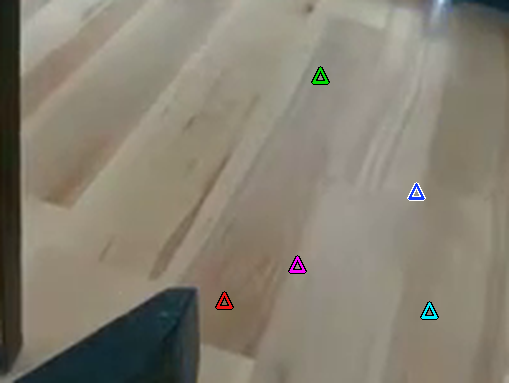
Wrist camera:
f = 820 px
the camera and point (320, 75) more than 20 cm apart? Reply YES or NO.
YES

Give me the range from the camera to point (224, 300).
30.9 cm.

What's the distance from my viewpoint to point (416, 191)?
Estimated at 38.4 cm.

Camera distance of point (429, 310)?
About 32.2 cm.

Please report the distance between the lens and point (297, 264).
Depth: 33.0 cm.

